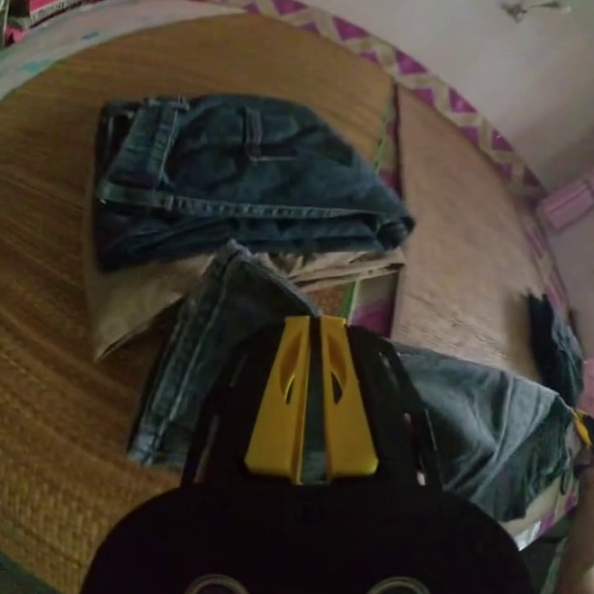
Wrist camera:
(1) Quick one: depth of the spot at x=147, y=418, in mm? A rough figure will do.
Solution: 202 mm
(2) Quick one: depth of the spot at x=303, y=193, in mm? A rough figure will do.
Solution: 286 mm
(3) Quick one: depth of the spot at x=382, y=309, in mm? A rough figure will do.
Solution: 406 mm
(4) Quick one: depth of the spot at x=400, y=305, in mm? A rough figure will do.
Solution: 407 mm
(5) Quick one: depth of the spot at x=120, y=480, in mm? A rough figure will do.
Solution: 176 mm
